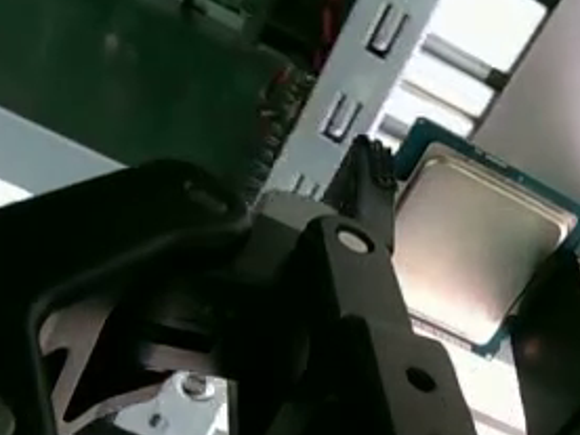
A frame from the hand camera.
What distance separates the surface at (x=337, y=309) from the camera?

about 98 mm

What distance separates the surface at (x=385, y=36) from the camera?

about 180 mm

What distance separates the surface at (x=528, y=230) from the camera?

about 146 mm

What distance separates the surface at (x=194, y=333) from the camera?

about 110 mm

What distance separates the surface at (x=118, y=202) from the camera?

about 106 mm

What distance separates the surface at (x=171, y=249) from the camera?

about 103 mm

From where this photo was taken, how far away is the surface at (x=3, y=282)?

about 87 mm

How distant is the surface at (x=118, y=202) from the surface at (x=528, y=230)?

about 75 mm

